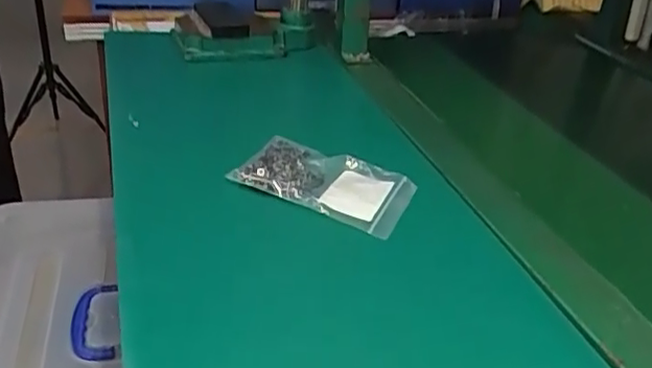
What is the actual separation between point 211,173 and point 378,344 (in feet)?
1.588

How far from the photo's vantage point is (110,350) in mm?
844

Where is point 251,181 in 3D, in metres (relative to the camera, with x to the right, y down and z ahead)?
(-0.067, -0.002, 0.561)

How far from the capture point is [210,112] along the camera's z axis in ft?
2.943

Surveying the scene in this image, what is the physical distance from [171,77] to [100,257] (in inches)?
13.13

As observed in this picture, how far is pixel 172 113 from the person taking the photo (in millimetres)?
914

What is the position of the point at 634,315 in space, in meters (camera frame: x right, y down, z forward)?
(0.210, 0.089, 0.425)

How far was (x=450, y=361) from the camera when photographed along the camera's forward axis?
64.4 cm

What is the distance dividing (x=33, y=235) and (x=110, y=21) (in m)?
0.381

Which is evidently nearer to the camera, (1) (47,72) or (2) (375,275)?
(2) (375,275)

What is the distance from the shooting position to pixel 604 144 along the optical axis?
1.276 meters

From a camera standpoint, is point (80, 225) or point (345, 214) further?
point (80, 225)

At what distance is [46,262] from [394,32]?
2.282ft

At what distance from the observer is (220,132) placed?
0.946 m

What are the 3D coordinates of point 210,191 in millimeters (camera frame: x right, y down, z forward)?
(-199, 13, 1078)

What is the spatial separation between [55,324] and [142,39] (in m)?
0.429

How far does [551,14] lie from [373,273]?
79.0 cm

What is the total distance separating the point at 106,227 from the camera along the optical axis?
106.3cm

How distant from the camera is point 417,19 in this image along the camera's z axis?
115.5 cm

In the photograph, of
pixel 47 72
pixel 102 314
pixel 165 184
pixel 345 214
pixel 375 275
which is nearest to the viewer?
pixel 345 214

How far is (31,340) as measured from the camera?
87.5 centimetres

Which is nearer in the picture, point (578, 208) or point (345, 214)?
point (345, 214)

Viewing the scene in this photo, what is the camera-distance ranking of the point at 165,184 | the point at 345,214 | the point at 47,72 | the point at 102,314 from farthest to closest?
the point at 47,72 → the point at 165,184 → the point at 102,314 → the point at 345,214
